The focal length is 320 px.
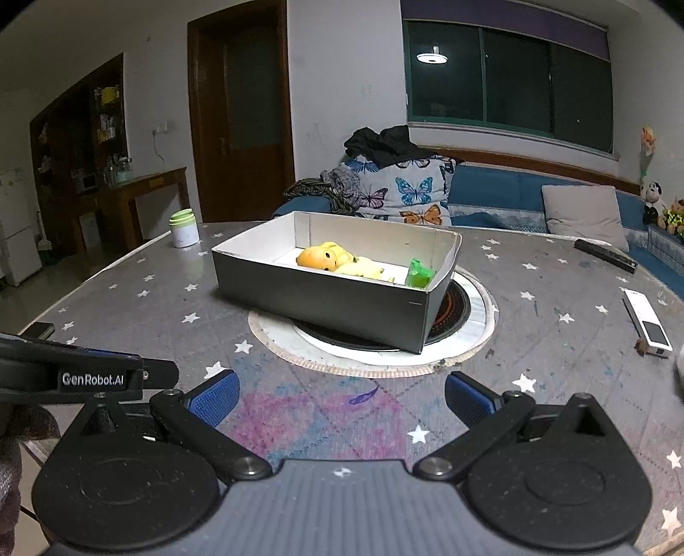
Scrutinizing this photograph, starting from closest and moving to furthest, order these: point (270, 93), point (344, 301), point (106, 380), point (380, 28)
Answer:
point (106, 380) < point (344, 301) < point (380, 28) < point (270, 93)

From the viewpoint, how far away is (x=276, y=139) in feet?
7.248

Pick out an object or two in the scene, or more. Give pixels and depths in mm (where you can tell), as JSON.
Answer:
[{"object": "white remote", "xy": [647, 322]}, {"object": "black remote", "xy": [604, 255], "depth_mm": 498}, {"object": "orange toy", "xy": [318, 258], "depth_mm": 366}]

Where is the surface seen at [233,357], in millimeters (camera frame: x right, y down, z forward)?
(-108, 62, 305)

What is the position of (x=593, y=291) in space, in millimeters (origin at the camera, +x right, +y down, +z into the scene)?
(399, -7, 387)

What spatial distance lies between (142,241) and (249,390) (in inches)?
119.00

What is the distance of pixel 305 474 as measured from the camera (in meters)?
0.055

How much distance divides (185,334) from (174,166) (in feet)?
8.321

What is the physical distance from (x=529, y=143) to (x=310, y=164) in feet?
5.842

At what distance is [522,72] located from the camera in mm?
1921

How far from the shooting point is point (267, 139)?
87.72 inches

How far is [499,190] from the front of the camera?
1.747 m

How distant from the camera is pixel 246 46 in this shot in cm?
189.8

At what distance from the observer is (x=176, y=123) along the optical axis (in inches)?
81.67

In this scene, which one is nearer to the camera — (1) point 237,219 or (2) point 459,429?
(2) point 459,429

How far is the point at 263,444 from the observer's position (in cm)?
21.3

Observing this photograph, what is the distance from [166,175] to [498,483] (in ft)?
8.555

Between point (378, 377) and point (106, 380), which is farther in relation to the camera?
point (378, 377)
